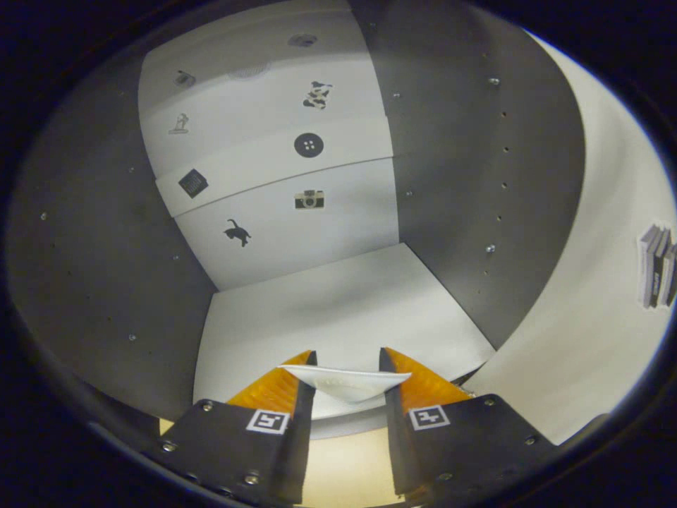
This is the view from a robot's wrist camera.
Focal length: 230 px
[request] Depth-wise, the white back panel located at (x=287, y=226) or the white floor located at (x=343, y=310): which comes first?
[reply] The white floor
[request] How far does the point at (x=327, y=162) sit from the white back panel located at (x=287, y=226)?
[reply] 11.9 centimeters
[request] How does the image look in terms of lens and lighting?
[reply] It is a wide fisheye view with dark corners, fairly dim lighting and slightly soft detail.
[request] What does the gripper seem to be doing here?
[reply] It seems to be holding a thin white item between its fingers, perhaps to place it in the box-like space ahead.
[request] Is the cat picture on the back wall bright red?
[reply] No, the cat picture is black.
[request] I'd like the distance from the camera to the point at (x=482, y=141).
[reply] 12.8 centimeters
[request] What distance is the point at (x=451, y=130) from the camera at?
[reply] 15.7 centimeters
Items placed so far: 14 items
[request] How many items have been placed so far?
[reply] 14 items
